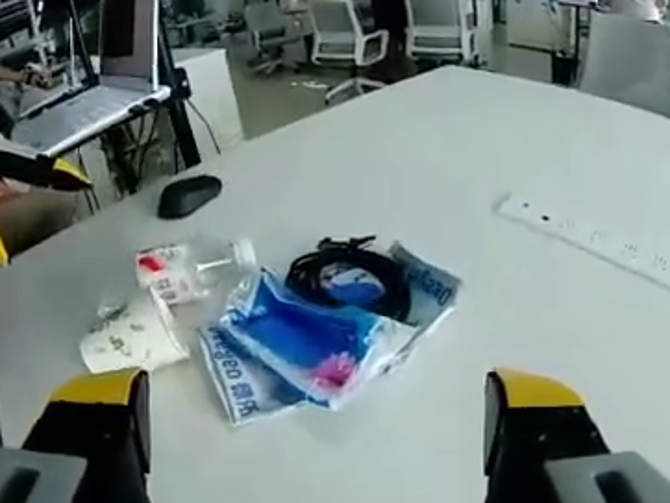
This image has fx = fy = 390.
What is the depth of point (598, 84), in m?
1.14
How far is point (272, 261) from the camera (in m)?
0.41
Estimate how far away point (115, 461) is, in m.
0.06
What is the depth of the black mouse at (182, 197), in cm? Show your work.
True span: about 9.8 cm
Endpoints: (157, 210), (219, 179)
Span in the image = sqrt((219 - 157)^2 + (210 - 179)^2) = 69 px
Depth = focal length * true span / span in the image = 390 * 9.8 / 69 = 55.4 cm
